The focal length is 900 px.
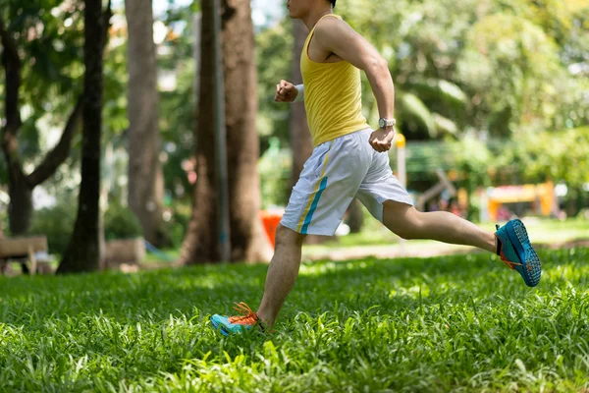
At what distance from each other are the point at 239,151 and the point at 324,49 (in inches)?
358

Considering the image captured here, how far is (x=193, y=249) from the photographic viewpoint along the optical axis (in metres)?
13.8

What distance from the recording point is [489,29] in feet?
71.6

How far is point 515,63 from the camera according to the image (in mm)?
33219

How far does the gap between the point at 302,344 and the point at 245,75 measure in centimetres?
979

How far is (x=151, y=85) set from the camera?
2359 cm

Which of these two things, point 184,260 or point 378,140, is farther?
point 184,260

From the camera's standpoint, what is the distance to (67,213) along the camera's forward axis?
1852 cm

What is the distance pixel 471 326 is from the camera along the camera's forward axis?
13.0 ft

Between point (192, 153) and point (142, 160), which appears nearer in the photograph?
point (142, 160)

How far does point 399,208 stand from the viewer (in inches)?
182

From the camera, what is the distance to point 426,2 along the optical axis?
29.7m

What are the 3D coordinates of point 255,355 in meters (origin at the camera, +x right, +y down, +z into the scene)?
(-0.16, 0.64, 3.63)

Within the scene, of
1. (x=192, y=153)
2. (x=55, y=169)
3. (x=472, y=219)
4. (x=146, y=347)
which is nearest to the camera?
(x=146, y=347)

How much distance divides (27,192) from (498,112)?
88.3 ft

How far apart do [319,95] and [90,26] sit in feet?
26.2

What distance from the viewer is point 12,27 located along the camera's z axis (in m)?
15.3

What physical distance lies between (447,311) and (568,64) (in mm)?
25207

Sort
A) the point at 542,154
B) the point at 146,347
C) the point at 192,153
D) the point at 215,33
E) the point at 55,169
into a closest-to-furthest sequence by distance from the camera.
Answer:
1. the point at 146,347
2. the point at 215,33
3. the point at 55,169
4. the point at 542,154
5. the point at 192,153

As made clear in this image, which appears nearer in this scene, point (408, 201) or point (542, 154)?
point (408, 201)

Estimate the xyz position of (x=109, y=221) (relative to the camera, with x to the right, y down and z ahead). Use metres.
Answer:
(-3.92, 0.53, 19.02)

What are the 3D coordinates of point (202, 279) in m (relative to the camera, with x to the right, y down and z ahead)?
(-0.86, 0.78, 8.45)

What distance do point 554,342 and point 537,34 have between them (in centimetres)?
1833
